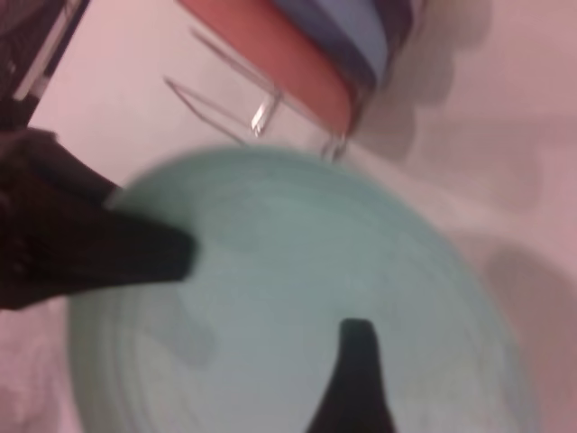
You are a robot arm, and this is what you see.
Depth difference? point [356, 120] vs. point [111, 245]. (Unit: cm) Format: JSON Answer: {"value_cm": 17.7}
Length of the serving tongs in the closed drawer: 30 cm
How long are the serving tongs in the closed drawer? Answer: The serving tongs in the closed drawer are 30 cm long.
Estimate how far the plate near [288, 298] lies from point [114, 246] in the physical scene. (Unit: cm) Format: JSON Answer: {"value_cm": 7.1}
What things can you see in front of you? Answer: I can see a pale teal-green plate, my black gripper fingers, a metal wire rack, and reddish-orange, blue and dark curved items on a pale surface.
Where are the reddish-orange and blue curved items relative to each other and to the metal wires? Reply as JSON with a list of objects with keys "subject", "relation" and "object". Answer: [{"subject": "reddish-orange item", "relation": "next to", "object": "blue item"}, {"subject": "reddish-orange item", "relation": "next to", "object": "metal wires"}]
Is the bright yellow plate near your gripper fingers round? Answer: The plate near my gripper fingers does have a rounded edge, but it is pale teal-green rather than bright yellow.
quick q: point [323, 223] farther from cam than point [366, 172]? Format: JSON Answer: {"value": false}
